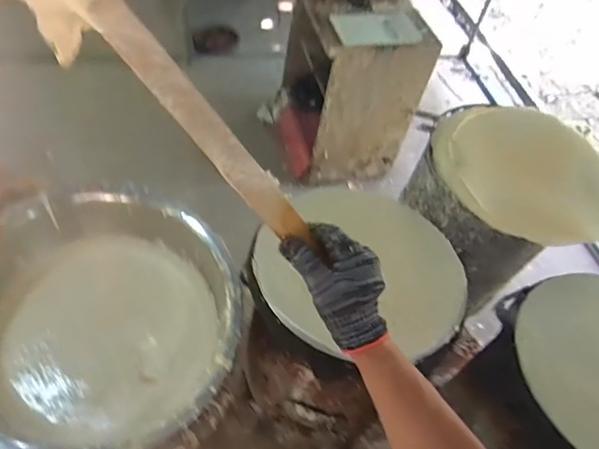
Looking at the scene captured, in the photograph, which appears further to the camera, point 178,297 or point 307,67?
point 307,67

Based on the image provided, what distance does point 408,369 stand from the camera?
435 millimetres

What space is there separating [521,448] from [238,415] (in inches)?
32.37

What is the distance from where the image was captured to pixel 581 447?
0.737 m

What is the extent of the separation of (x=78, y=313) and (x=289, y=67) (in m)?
1.667

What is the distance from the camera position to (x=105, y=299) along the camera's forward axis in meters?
0.962

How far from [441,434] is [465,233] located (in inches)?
28.89

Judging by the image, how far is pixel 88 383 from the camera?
2.916 ft

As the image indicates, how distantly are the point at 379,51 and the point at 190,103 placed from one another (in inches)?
57.70

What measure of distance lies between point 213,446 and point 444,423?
1.075 meters

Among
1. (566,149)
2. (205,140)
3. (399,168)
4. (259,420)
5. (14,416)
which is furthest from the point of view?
(399,168)

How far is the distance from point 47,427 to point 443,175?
3.159 ft

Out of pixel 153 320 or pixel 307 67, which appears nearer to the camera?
pixel 153 320

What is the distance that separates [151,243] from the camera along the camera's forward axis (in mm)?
1022

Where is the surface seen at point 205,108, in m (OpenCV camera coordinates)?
(-0.077, -0.093, 0.366)

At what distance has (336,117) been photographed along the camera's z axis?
72.94 inches

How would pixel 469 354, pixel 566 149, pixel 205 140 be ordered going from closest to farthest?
pixel 205 140
pixel 566 149
pixel 469 354

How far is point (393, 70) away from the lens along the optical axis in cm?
175.5

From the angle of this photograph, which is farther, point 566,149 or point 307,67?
point 307,67

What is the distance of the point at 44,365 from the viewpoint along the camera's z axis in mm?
859

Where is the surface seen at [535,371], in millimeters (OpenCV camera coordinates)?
(385, 246, 788)

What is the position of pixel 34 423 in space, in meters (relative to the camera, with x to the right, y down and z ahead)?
(-0.508, 0.380, 0.798)

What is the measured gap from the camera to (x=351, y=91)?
1.782 m
